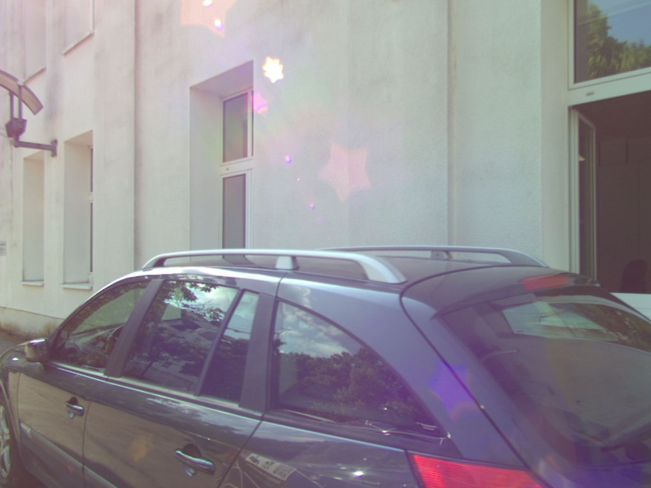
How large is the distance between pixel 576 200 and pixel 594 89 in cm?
60

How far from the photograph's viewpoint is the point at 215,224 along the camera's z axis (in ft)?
18.6

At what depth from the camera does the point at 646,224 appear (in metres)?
2.84

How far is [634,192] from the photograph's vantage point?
290cm

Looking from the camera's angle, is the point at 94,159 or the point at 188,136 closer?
the point at 188,136

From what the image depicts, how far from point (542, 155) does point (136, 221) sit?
531cm

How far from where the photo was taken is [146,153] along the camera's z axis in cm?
681

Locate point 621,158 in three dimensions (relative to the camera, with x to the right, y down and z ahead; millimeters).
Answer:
(1653, -464, 2942)

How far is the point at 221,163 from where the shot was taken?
18.5 feet

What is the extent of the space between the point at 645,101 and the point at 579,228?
733 mm

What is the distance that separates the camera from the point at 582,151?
9.72 ft

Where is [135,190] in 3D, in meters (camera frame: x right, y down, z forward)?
(-2.87, -0.78, 8.04)

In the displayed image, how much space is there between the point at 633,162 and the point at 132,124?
6201mm

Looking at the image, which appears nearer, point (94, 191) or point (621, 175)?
point (621, 175)

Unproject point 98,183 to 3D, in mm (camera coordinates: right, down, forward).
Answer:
(-3331, -849, 7809)

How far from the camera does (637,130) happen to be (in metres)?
2.87

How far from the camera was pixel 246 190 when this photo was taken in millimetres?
5304

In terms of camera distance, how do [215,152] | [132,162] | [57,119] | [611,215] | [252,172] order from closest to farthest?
[611,215], [252,172], [215,152], [57,119], [132,162]

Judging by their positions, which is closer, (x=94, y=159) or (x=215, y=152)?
(x=215, y=152)

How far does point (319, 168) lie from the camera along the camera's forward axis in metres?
5.16

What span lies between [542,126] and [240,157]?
10.2 ft

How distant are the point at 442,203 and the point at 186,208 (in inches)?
128

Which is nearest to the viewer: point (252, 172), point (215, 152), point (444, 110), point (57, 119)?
point (444, 110)
